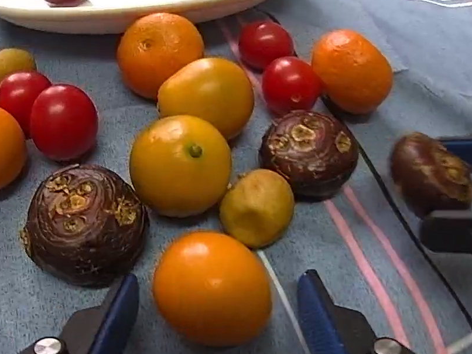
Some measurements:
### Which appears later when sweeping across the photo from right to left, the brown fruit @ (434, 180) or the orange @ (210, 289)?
the orange

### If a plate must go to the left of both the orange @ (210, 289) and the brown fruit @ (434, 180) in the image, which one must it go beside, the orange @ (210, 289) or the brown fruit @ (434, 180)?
the orange

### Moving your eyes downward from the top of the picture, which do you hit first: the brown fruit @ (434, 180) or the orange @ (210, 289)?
the brown fruit

